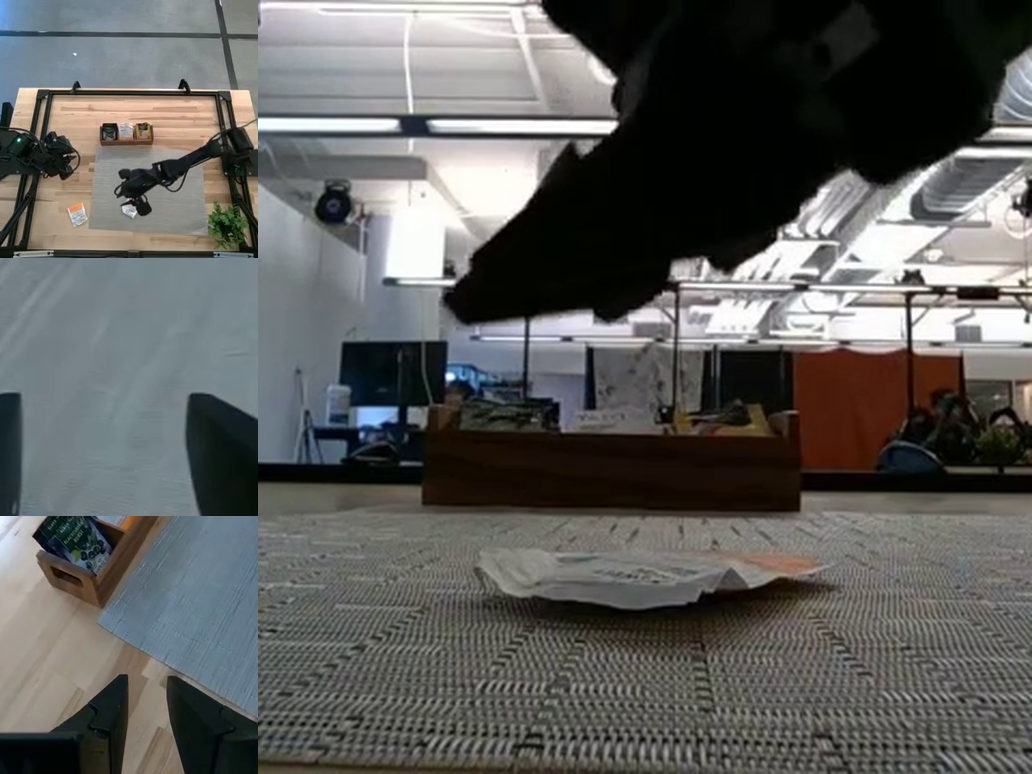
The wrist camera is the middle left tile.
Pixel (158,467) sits 0.184 metres from the camera.
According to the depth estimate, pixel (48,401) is 0.193 metres from the camera.
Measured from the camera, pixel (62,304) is 0.213 metres away.
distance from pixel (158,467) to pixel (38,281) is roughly 0.085 metres
